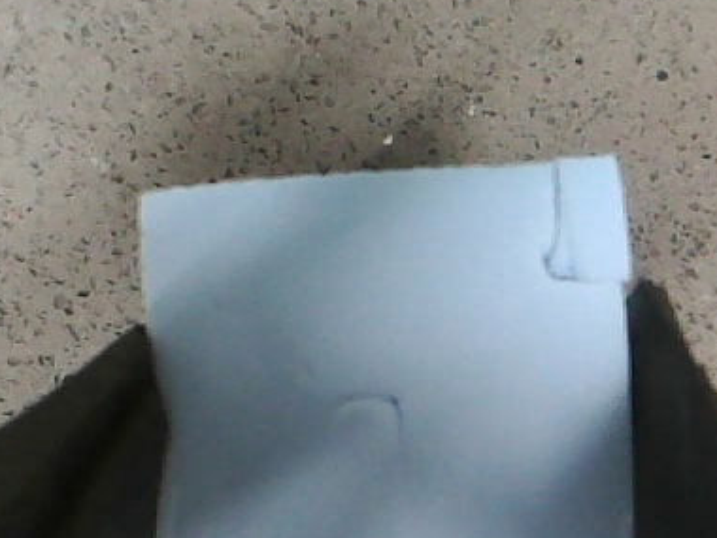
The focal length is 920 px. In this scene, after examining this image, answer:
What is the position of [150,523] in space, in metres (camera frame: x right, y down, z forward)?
(-0.024, 0.029, 0.110)

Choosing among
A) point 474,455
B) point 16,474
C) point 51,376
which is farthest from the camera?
point 51,376

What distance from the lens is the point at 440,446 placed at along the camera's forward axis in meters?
0.111

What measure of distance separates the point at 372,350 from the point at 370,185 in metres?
0.020

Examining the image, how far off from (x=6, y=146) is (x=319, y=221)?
6.42 inches

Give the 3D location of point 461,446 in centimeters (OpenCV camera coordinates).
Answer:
(1.2, 2.1, 11.1)

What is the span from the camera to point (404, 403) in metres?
0.111

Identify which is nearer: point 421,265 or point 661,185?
point 421,265

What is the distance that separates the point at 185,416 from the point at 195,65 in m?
0.155

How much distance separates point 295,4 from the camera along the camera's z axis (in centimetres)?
24.8

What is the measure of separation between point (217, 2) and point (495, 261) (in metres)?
0.163

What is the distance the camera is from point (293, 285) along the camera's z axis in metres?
0.112

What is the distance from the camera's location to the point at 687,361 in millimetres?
101

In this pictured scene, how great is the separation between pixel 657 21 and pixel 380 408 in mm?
180

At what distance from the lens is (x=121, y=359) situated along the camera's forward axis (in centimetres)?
10.6

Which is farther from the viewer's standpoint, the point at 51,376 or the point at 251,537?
the point at 51,376

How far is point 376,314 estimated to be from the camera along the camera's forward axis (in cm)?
11.1

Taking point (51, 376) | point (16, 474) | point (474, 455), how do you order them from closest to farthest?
point (16, 474) → point (474, 455) → point (51, 376)

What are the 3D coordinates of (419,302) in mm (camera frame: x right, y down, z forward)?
(7, 4, 111)

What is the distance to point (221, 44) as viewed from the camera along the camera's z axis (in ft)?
0.813

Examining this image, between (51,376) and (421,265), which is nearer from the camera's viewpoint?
(421,265)

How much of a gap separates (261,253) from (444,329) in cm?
2.4

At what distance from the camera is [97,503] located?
95mm
